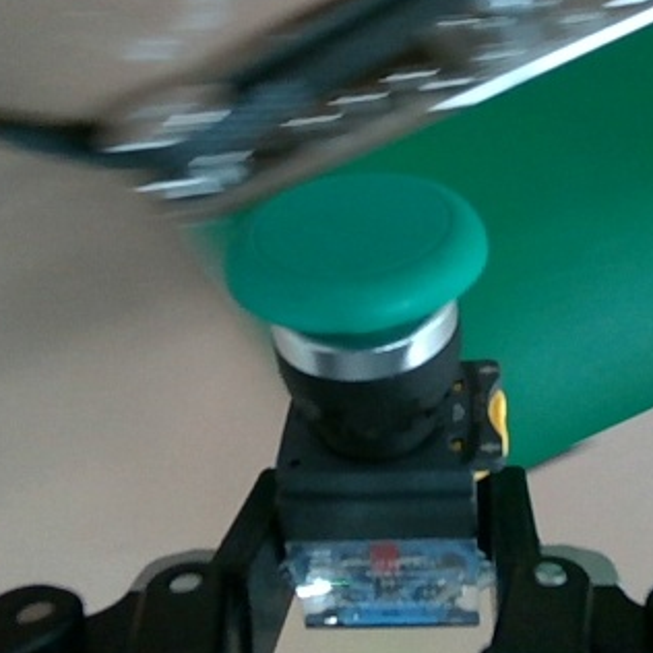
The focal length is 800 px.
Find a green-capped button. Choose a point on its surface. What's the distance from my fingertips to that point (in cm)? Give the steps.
Where the fingertips would meet: at (392, 512), depth ≈ 16.4 cm
Green-capped button: at (360, 253), depth ≈ 11.0 cm
Ahead = object depth − fingertip depth = 11.0 − 16.4 = -5.4 cm
Right of the fingertips ≈ -0.1 cm
Down from the fingertips ≈ -5.6 cm
Distance = √(ahead² + right² + down²) = √((-5.4)² + (-0.1)² + (-5.6)²) = 7.8 cm
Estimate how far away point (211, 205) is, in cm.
21.3
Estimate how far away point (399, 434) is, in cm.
12.0
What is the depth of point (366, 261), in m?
0.109
